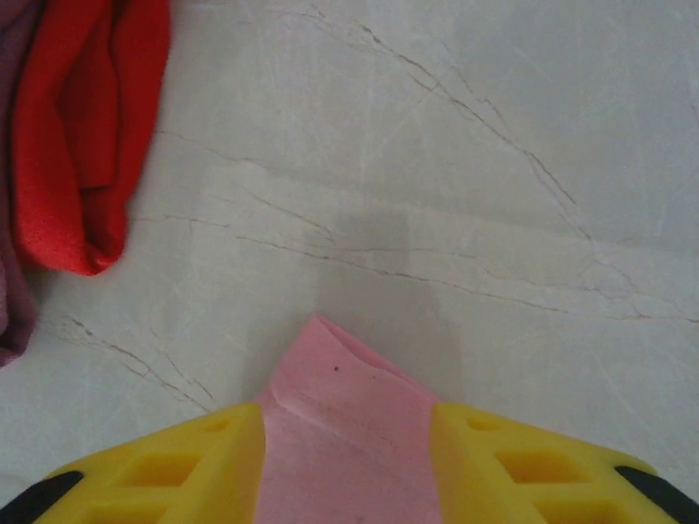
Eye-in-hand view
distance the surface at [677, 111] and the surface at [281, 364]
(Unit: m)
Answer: Approximately 0.129m.
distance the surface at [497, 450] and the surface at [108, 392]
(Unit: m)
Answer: Approximately 0.107m.
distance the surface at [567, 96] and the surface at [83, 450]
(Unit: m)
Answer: Approximately 0.170m.
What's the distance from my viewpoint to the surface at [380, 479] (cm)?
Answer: Approximately 12.1cm.
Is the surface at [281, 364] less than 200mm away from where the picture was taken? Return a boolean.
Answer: True
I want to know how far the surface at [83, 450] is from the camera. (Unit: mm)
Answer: Approximately 123mm.
